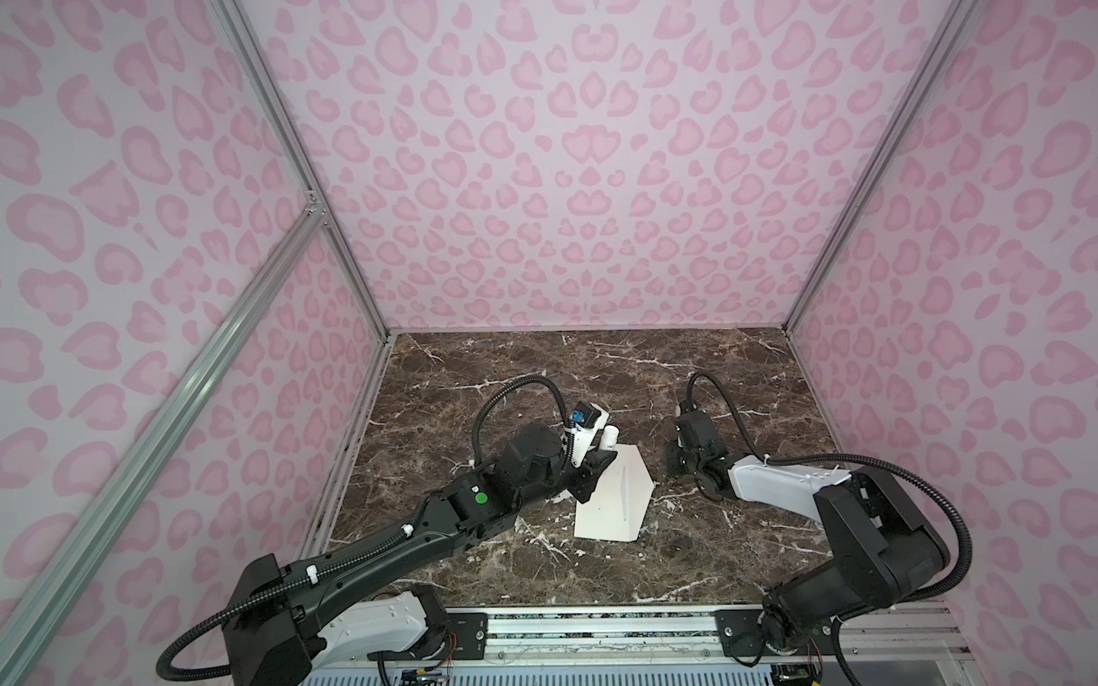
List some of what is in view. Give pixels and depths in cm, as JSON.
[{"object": "cream white envelope", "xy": [616, 507], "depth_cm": 89.5}, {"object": "white glue stick", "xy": [611, 435], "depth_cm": 69.0}, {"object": "metal base rail", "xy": [666, 634], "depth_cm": 76.0}]
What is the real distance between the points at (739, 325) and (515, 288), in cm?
66.3
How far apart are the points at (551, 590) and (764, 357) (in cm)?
80.4
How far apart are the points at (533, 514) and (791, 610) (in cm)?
48.1
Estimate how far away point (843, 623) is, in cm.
58.0
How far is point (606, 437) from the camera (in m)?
0.69
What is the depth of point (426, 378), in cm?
112.6
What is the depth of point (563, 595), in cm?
79.5
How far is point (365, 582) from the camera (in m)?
0.45
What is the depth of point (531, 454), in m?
0.53
